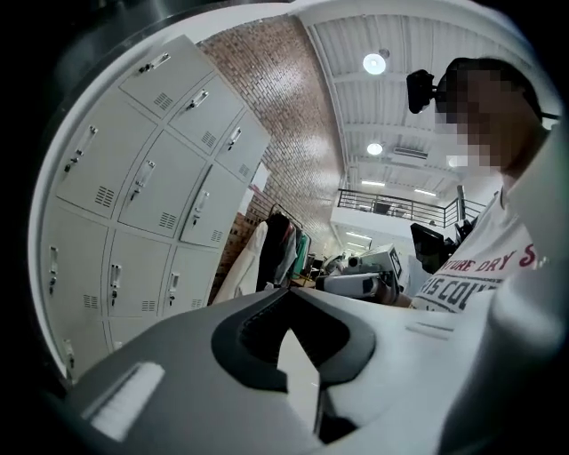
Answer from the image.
[INFO] measured depth of the spot at pixel (295, 230) (centimetres): 159
[INFO] the spot at pixel (285, 267) depth from viewpoint (centimetres): 151
[INFO] camera range to the spot at pixel (317, 217) (centimetres): 371
[INFO] farther of the spot at pixel (329, 289) and the spot at pixel (190, 163): spot at pixel (190, 163)
